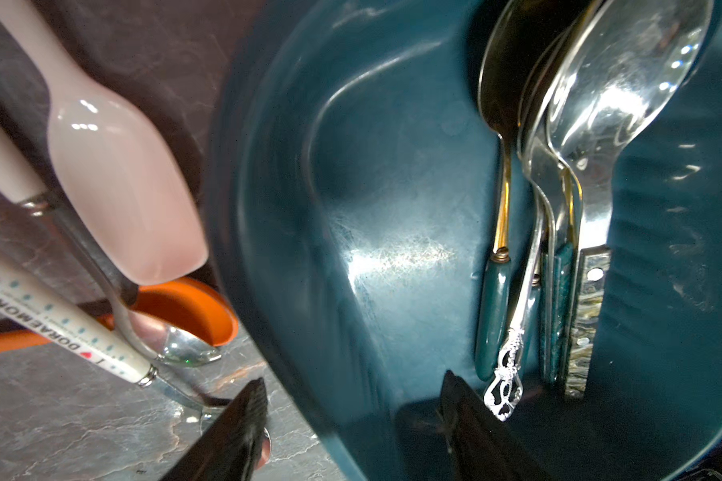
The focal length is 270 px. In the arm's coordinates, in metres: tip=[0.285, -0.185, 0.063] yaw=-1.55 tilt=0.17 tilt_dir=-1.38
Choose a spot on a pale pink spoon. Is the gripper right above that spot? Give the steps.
Pale pink spoon: pixel (119, 166)
Where the gripper would land: (340, 306)
Gap right in the image: about -0.072 m
Gap up in the image: about 0.069 m
Image right, in the arm's axes = (cos(yaw), sin(yaw)) = (cos(-1.55), sin(-1.55)) = (0.021, -1.000)
Image up, in the arm's axes = (-sin(yaw), cos(yaw)) = (1.000, 0.021)
Move = gap right * image right + gap up * image up = -0.072 * (0.021, -1.000) + 0.069 * (1.000, 0.021) = (0.067, 0.073) m
New position = tip + move = (0.285, -0.185) + (0.067, 0.073) = (0.352, -0.112) m
Length of the move = sqrt(0.067^2 + 0.073^2) = 0.099 m
Lined up (within 0.02 m)? 0.099 >= 0.02, so no
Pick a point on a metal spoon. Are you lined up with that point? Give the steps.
Metal spoon: pixel (186, 354)
Where the gripper would land: (340, 306)
Gap right in the image: about -0.072 m
Gap up in the image: about -0.011 m
Image right, in the arm's axes = (cos(yaw), sin(yaw)) = (cos(-1.55), sin(-1.55)) = (0.021, -1.000)
Image up, in the arm's axes = (-sin(yaw), cos(yaw)) = (1.000, 0.021)
Move = gap right * image right + gap up * image up = -0.072 * (0.021, -1.000) + (-0.011) * (1.000, 0.021) = (-0.013, 0.072) m
New position = tip + move = (0.285, -0.185) + (-0.013, 0.072) = (0.272, -0.113) m
Length of the move = sqrt((-0.013)^2 + 0.072^2) = 0.073 m
Lined up (within 0.02 m)? 0.073 >= 0.02, so no
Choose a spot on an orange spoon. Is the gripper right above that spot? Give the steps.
Orange spoon: pixel (190, 308)
Where the gripper would land: (340, 306)
Gap right in the image: about -0.064 m
Gap up in the image: about 0.013 m
Image right, in the arm's axes = (cos(yaw), sin(yaw)) = (cos(-1.55), sin(-1.55)) = (0.021, -1.000)
Image up, in the arm's axes = (-sin(yaw), cos(yaw)) = (1.000, 0.021)
Move = gap right * image right + gap up * image up = -0.064 * (0.021, -1.000) + 0.013 * (1.000, 0.021) = (0.012, 0.064) m
New position = tip + move = (0.285, -0.185) + (0.012, 0.064) = (0.297, -0.121) m
Length of the move = sqrt(0.012^2 + 0.064^2) = 0.065 m
Lined up (within 0.02 m)? 0.065 >= 0.02, so no
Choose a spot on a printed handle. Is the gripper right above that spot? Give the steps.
Printed handle: pixel (57, 329)
Where the gripper would land: (340, 306)
Gap right in the image: about -0.106 m
Gap up in the image: about 0.017 m, ignoring height (the point only appears below the landing spot because of the viewpoint)
Image right, in the arm's axes = (cos(yaw), sin(yaw)) = (cos(-1.55), sin(-1.55)) = (0.021, -1.000)
Image up, in the arm's axes = (-sin(yaw), cos(yaw)) = (1.000, 0.021)
Move = gap right * image right + gap up * image up = -0.106 * (0.021, -1.000) + 0.017 * (1.000, 0.021) = (0.015, 0.106) m
New position = tip + move = (0.285, -0.185) + (0.015, 0.106) = (0.300, -0.079) m
Length of the move = sqrt(0.015^2 + 0.106^2) = 0.107 m
Lined up (within 0.02 m)? 0.107 >= 0.02, so no
